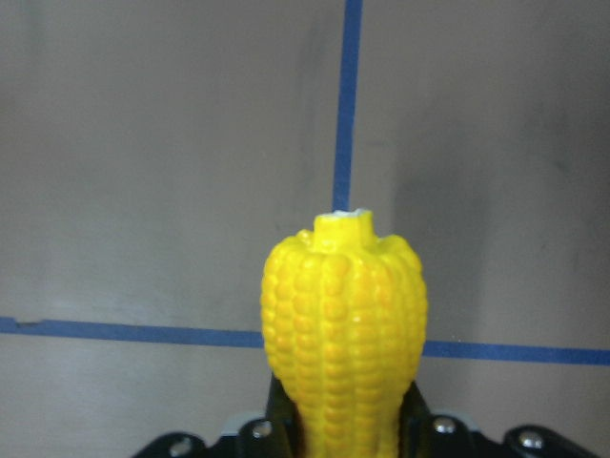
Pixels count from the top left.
From where the picture was taken, the spot at pixel [502, 445] is about 0.105 metres away.
The vector from the spot at pixel [512, 20] to the spot at pixel [502, 445] has a length of 0.235 metres.
Relative to the camera, the spot at pixel [101, 399] sits at a depth of 0.263 metres.
From the spot at pixel [88, 41] to the spot at pixel [101, 399] it is 0.207 metres.
